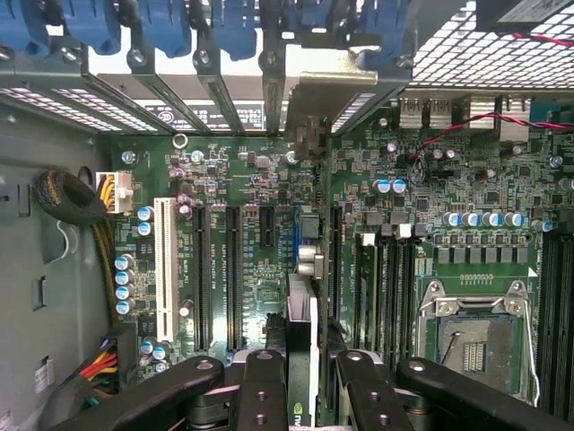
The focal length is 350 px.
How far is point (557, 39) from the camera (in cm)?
11.1
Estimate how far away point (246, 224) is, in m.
0.220
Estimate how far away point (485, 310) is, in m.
0.229
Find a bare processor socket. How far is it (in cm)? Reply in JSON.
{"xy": [472, 336], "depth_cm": 22.9}
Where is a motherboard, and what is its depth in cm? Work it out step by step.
Pixel: (268, 224)
Opposite edges: (115, 250), (542, 265)
Apparent span = √((542 − 115)² + (265 − 250)²) = 427 px
Physical span ≈ 27.6 cm
Depth = focal length × physical span ÷ apparent span = 350 × 27.6 ÷ 427 = 22.6 cm
